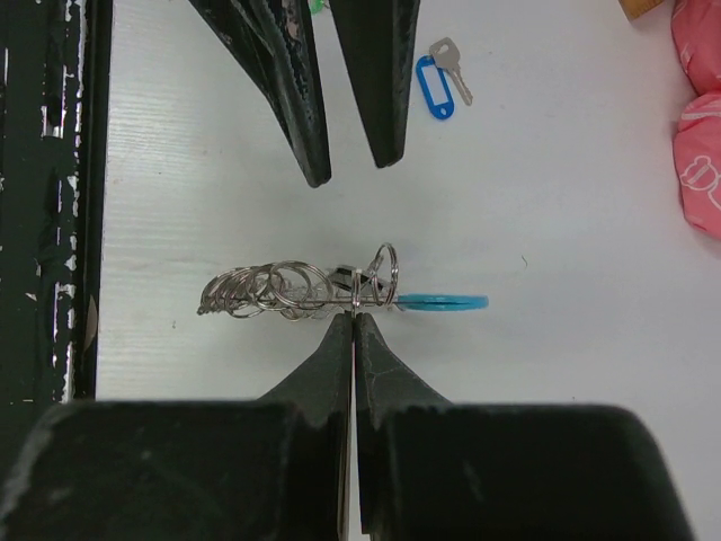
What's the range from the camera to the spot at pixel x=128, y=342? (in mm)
274 mm
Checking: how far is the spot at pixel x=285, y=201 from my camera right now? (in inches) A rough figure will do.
12 in
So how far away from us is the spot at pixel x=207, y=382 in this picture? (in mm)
287 mm
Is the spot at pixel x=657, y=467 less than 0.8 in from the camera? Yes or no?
No
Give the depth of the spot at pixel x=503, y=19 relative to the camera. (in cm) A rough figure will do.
35 cm
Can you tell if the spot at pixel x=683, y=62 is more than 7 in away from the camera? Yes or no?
Yes
